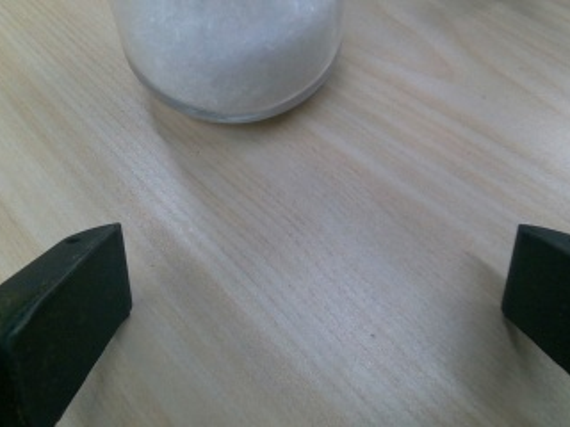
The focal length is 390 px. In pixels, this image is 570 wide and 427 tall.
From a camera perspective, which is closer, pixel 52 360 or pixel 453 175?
pixel 52 360

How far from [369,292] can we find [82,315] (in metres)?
0.103

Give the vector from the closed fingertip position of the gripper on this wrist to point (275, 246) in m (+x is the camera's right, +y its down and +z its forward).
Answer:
(-0.012, 0.007, 0.047)

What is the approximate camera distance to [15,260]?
156 millimetres

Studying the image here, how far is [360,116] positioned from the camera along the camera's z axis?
187 mm

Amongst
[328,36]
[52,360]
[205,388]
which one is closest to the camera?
[52,360]

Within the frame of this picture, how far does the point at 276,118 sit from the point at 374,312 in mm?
100

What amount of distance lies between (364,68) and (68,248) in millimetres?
166

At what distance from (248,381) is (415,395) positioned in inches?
2.32

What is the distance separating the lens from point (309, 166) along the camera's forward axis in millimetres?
176

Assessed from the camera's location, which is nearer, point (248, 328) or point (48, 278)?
point (48, 278)

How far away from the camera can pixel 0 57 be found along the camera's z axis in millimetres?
203

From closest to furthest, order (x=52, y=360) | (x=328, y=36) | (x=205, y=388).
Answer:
(x=52, y=360), (x=205, y=388), (x=328, y=36)

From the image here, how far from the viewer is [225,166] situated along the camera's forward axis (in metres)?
0.176

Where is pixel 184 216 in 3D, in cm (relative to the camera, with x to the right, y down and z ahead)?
(-4.3, 0.1, 16.5)

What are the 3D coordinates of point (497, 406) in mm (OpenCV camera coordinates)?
(73, 67, 134)

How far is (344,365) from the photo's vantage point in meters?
0.140

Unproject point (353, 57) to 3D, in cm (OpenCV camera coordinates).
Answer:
(3.6, -8.2, 20.3)

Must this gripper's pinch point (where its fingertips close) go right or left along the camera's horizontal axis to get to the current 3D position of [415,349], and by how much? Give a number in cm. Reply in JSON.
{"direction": "right", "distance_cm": 4.0}

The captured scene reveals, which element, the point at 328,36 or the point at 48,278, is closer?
the point at 48,278

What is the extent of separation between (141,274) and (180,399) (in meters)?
0.049

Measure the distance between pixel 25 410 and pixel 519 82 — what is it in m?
0.232

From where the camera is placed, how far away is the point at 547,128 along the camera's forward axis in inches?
7.25

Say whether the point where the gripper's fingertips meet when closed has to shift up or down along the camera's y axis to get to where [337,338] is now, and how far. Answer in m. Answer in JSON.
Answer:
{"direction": "down", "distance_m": 0.040}

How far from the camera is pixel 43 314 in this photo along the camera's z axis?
0.233 ft

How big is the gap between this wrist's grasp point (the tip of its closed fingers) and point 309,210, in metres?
0.055

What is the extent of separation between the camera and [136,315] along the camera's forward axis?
0.480 feet
